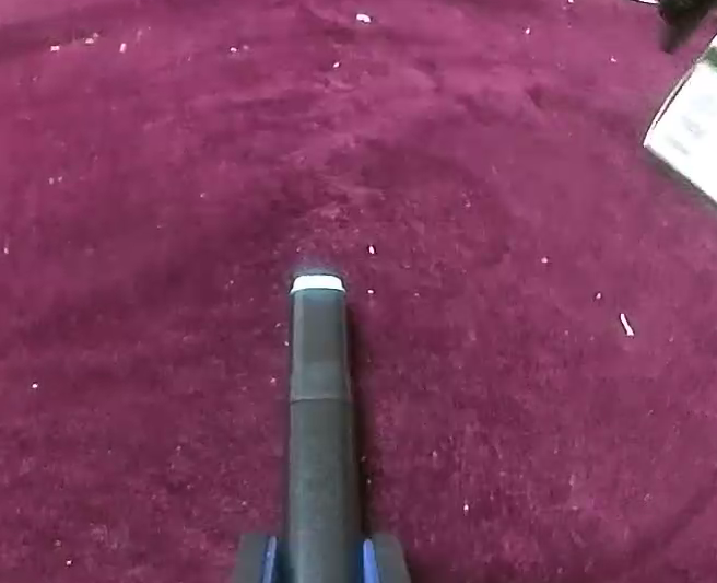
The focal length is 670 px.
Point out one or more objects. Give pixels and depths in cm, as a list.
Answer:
- maroon tablecloth (105, 188): 18.9 cm
- black marker pen (318, 396): 13.8 cm

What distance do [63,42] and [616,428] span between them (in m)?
0.251

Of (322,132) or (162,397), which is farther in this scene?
(322,132)

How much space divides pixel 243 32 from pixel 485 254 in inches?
5.91

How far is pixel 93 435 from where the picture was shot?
5.32 inches

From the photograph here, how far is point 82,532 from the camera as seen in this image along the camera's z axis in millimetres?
120

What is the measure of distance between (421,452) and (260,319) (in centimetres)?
5.1

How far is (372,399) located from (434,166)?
0.093 m

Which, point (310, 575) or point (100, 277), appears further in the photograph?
point (100, 277)

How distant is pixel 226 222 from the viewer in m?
0.184

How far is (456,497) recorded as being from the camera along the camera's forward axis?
13.8cm

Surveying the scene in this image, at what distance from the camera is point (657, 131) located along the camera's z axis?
22.4 centimetres

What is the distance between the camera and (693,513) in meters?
0.142

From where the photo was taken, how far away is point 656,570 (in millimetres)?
131

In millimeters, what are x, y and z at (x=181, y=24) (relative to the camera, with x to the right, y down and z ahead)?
(-74, -116, 267)

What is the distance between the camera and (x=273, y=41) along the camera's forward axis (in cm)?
26.2

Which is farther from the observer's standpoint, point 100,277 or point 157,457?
point 100,277

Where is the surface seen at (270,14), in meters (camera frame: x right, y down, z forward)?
(-0.037, -0.124, 0.279)
